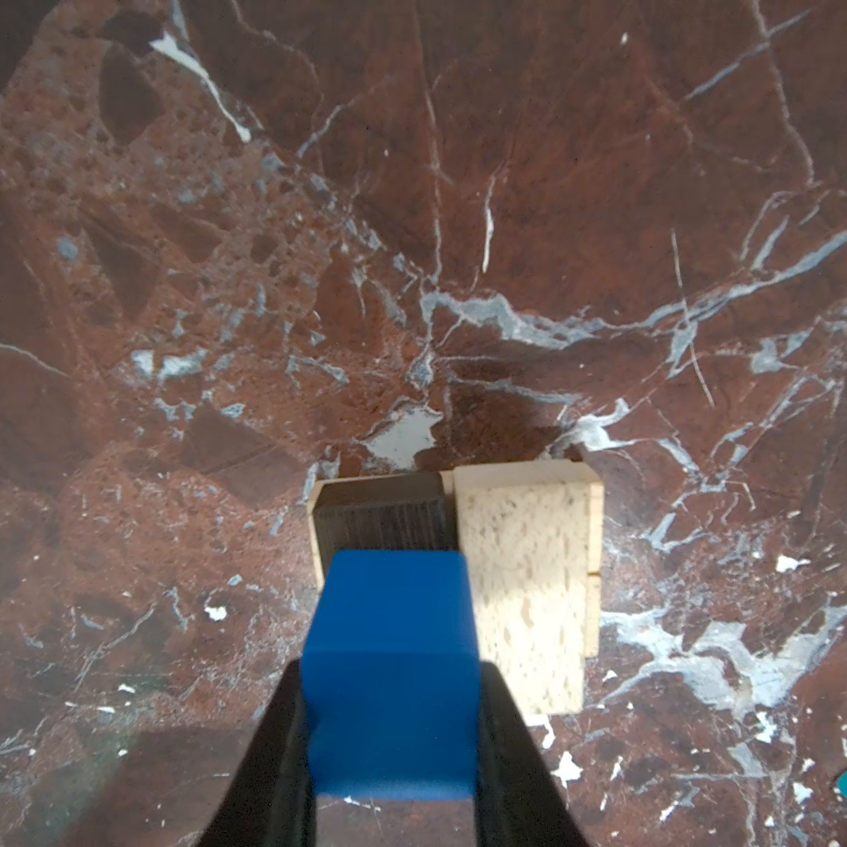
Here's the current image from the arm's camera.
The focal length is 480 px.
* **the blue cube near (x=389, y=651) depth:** 7.9 centimeters
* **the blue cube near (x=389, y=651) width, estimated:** 3.0 centimeters
